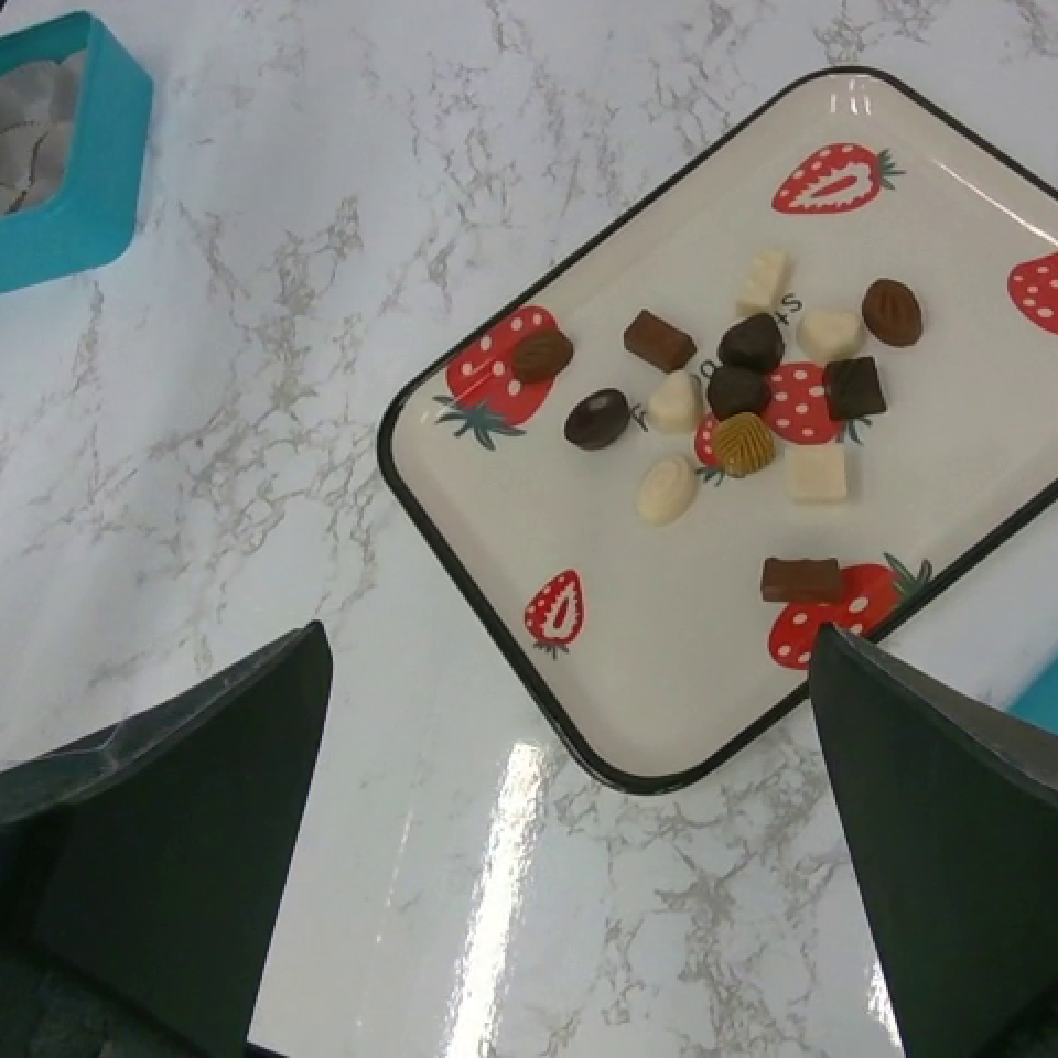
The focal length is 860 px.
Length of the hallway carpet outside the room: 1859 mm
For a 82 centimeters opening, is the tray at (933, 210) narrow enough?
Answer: yes
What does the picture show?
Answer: A gripper's two dark fingers reach over a marbled surface with a strawberry-patterned tray holding small brown, cream and golden chocolate-like pieces, and part of a teal container.
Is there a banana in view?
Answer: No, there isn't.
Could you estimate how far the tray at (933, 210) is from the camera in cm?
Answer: 44.8 centimeters
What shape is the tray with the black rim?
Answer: Rectangular with rounded corners.
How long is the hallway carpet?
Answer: 1859 mm
